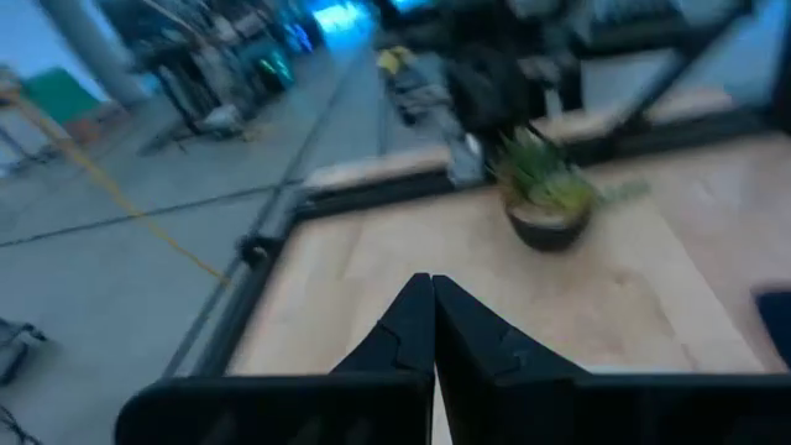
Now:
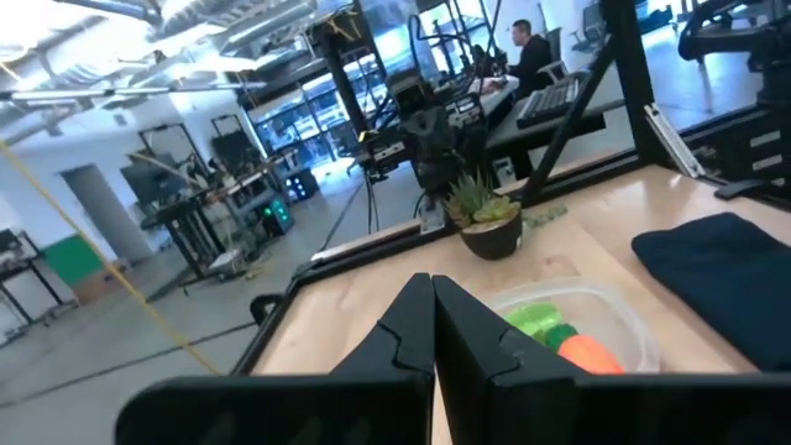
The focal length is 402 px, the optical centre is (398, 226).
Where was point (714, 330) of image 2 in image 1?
out of view
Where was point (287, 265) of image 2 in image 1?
[288, 128]
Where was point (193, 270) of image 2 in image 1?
[186, 123]
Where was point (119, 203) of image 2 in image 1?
[102, 38]
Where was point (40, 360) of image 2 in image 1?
[43, 200]
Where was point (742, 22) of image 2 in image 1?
out of view
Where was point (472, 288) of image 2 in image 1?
[514, 295]
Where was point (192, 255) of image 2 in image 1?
[184, 107]
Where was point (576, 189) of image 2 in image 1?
[662, 151]
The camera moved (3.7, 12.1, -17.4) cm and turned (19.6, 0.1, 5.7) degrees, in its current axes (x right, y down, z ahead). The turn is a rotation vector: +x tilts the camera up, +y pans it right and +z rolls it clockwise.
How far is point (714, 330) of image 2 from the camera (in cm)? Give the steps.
In image 1: out of view, so can't triangulate
Estimated depth: about 34.5 cm
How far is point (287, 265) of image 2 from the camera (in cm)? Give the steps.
In image 1: (288, 128)
Lens distortion: small
Corrected for the turn = (288, 128) rotated by (-19.6, -0.1, -5.7) degrees = (287, 279)
Shift in y = 279 - 265 = 14 px
Pixels from centre = 279 - 226 = 53 px
Depth = (focal length * move down - pixels from centre * move ahead) / shift = (402 * 12.1 - 53 * (-17.4)) / 14 = (4864.2 - (-922.2)) / 14 = 5786.4 / 14 = 413.3 cm
